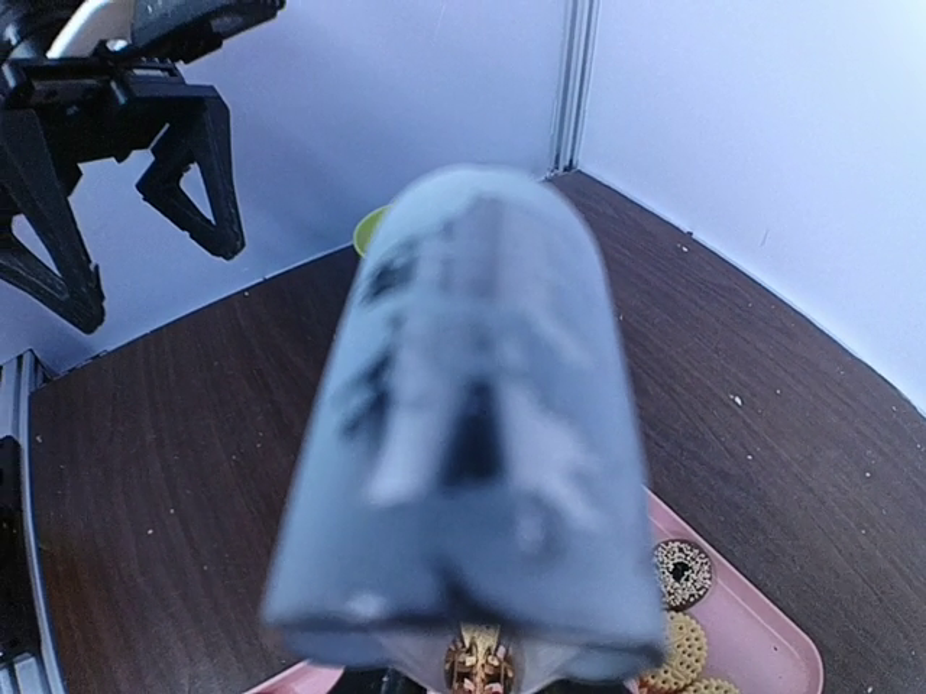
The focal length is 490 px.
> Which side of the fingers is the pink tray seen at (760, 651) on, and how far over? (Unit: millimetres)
right: 173 millimetres
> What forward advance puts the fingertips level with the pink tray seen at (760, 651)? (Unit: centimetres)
6.5 centimetres
